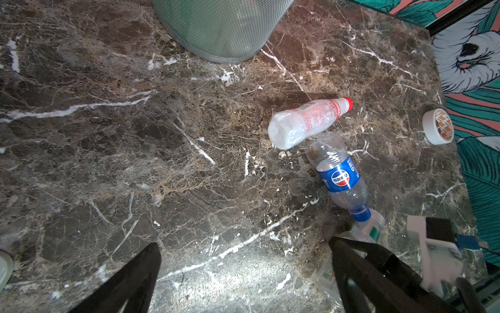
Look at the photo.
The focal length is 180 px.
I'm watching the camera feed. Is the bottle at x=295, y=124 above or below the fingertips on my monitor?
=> above
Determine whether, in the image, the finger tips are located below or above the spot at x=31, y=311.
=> above
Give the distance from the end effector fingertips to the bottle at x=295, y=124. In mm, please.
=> 197
